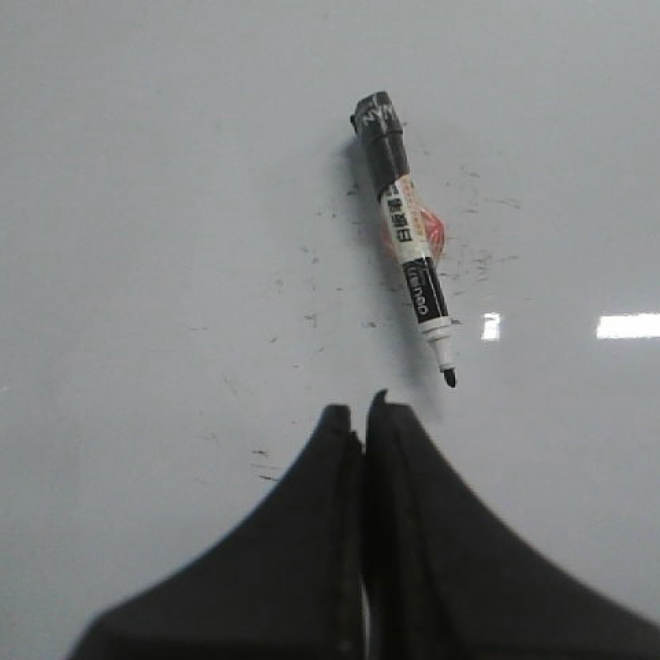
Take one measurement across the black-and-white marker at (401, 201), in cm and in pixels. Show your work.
Real span ≈ 12.1 cm
Edges: (367, 97), (452, 354)
Span in pixels = √((452 - 367)² + (354 - 97)²) = 271 px
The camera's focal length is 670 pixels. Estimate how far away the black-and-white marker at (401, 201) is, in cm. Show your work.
Depth = focal length · real span / span in pixels = 670 · 12.1 / 271 = 29.9 cm
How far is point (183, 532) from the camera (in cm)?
33.1
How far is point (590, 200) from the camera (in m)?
0.324
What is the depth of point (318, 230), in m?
0.334
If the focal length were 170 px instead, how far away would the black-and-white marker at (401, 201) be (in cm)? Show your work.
Depth = focal length · real span / span in pixels = 170 · 12.1 / 271 = 7.6 cm
